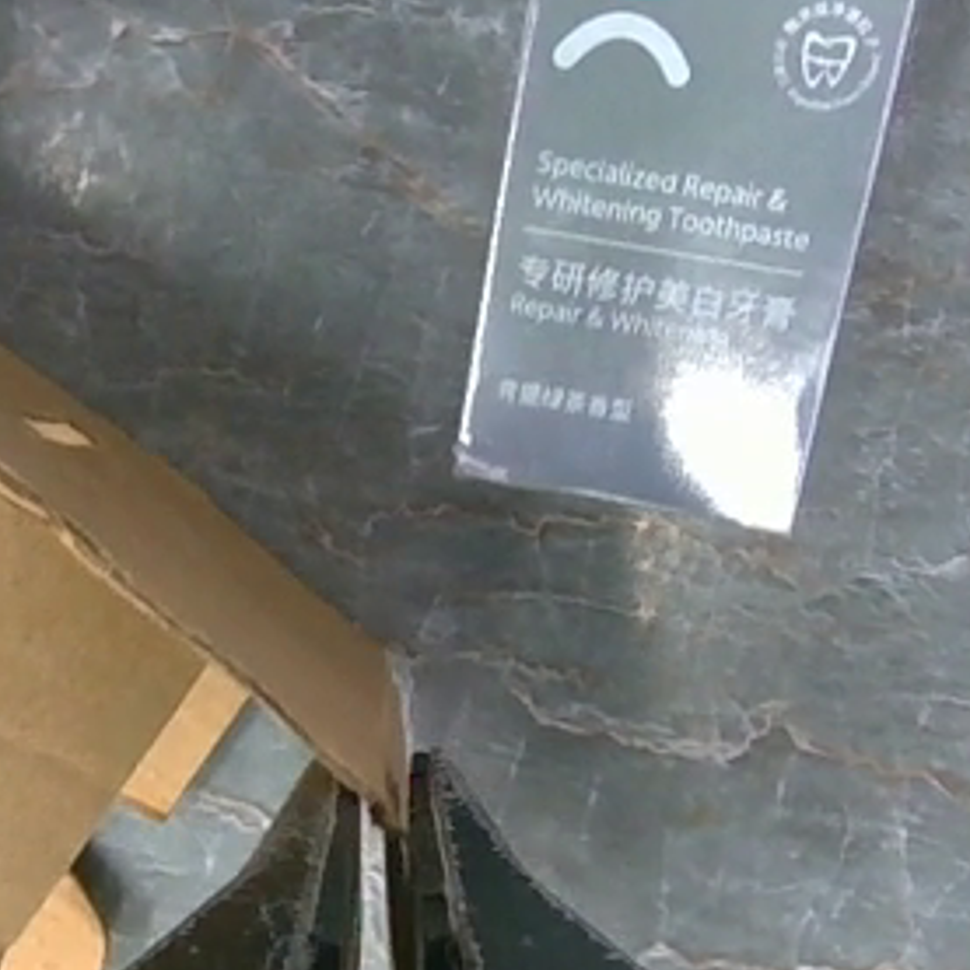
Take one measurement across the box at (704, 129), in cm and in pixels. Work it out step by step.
Real size ≈ 4.1 cm
Endpoints: (521, 97), (876, 159)
Size in the image = √((876 − 521)² + (159 − 97)²) = 360 px
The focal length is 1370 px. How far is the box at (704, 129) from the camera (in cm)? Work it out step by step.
Distance = focal length × real size ÷ size in the image = 1370 × 4.1 ÷ 360 = 15.6 cm
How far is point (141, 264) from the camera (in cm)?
20.4
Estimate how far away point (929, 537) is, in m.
0.204
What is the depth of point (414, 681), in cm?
21.5
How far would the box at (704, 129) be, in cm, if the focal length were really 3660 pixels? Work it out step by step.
Distance = focal length × real size ÷ size in the image = 3660 × 4.1 ÷ 360 = 41.7 cm
